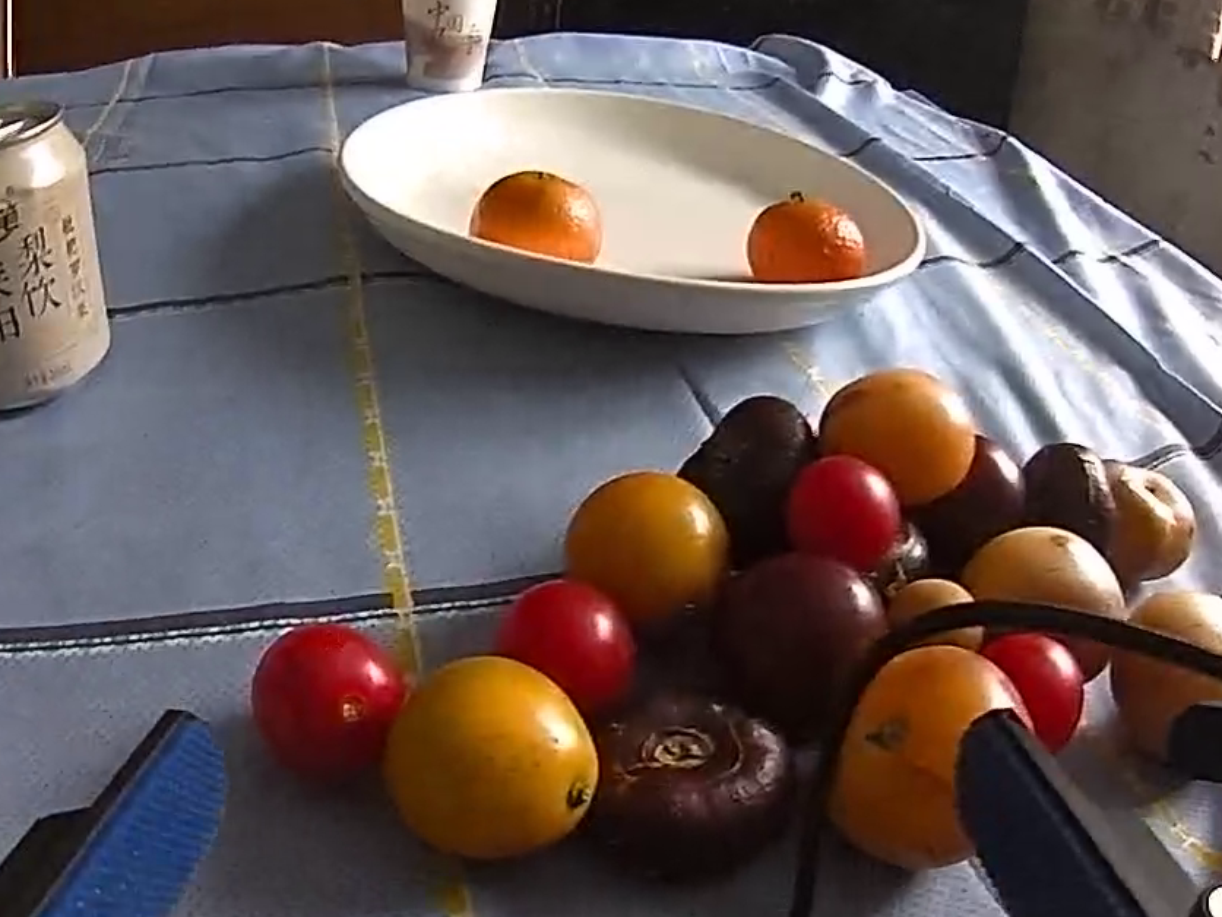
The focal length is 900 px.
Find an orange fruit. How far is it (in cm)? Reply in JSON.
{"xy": [531, 209], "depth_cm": 30.1}
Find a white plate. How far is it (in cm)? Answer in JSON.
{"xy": [677, 177], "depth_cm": 45.8}
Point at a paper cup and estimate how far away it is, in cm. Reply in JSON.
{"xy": [450, 5], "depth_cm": 53.9}
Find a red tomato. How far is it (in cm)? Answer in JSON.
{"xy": [328, 692], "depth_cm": 15.7}
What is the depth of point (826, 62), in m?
0.722
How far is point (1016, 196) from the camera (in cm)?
53.3
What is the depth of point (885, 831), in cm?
14.7
